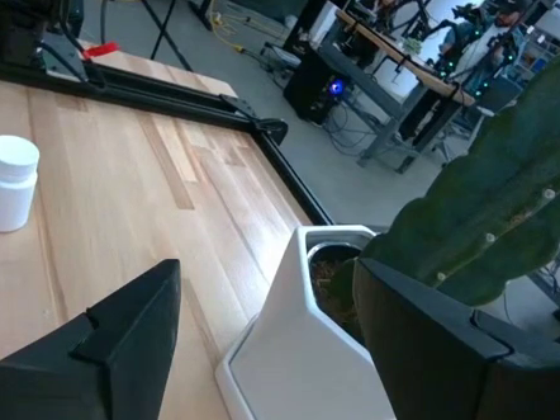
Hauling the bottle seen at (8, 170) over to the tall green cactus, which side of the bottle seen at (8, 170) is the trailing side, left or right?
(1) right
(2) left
2
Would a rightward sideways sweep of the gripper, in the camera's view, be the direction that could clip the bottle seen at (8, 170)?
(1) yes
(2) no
2
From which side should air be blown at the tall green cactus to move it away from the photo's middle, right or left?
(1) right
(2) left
2
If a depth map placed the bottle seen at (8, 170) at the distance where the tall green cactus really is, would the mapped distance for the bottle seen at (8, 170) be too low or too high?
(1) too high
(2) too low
2
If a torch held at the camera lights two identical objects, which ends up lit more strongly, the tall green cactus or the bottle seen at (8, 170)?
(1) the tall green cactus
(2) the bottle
1
